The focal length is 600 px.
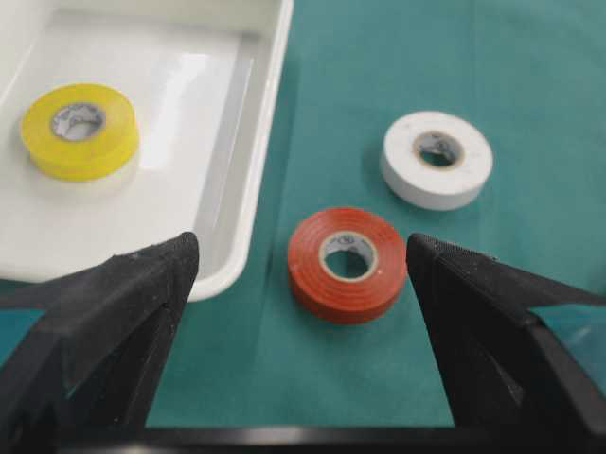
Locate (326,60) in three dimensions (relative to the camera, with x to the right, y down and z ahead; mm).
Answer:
(26, -133, 492)

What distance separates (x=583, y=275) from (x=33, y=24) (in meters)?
0.45

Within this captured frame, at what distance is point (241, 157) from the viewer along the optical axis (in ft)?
1.31

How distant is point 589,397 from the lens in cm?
8.9

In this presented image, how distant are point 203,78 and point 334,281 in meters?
0.21

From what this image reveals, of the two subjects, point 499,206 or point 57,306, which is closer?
point 57,306

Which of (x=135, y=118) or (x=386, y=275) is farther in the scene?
(x=135, y=118)

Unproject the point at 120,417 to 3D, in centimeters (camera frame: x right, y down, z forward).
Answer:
(-3.5, 4.0, 12.3)

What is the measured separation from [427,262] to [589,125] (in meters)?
0.39

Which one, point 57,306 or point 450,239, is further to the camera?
point 450,239

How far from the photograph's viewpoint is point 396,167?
408 millimetres

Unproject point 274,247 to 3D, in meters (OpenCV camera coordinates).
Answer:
(-0.013, 0.016, 0.386)

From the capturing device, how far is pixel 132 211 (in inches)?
15.46

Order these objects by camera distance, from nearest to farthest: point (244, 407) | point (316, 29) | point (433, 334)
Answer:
point (433, 334) → point (244, 407) → point (316, 29)

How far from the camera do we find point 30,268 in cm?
31.9

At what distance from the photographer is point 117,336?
11.0 cm

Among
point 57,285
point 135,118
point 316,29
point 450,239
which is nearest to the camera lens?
point 57,285

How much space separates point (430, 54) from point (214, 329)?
0.990ft

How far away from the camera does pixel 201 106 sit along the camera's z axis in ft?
1.48

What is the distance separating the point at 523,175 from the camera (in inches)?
17.18

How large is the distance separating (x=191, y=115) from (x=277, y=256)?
134 mm

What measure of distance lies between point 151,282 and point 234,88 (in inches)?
14.02

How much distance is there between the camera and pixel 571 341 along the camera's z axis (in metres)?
0.09
